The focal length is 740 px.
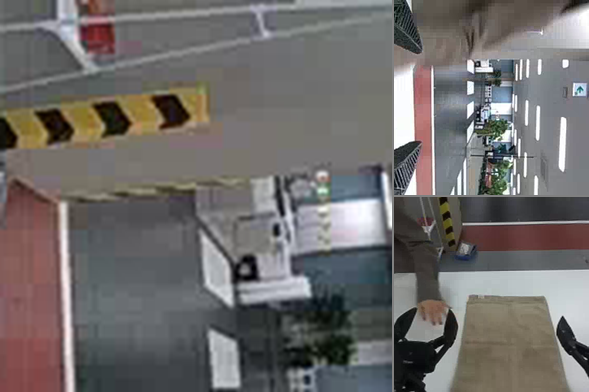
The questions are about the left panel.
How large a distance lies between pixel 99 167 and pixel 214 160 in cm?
41.9

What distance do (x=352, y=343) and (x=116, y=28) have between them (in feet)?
39.310

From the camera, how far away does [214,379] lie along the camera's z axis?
6.653 meters

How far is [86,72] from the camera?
90.43 inches

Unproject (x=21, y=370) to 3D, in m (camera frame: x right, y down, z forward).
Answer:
(-0.631, 0.635, 2.647)

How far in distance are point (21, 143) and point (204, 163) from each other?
2.231ft

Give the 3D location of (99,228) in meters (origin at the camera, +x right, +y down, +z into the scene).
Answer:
(-0.494, 0.172, 3.816)

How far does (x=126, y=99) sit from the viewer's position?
7.621 feet

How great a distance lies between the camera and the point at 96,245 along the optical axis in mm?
3739

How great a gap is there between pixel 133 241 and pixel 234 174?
66.73 inches

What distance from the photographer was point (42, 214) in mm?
3041

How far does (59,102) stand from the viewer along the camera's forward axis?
2362 mm

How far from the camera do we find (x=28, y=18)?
2.471 metres

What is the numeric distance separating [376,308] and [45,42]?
477.15 inches

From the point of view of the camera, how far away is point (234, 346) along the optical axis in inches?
323.31

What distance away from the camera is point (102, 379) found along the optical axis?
357.6cm

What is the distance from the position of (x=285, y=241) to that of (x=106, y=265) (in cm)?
569.6

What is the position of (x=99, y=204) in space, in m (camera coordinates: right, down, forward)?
(-0.501, 0.050, 3.879)
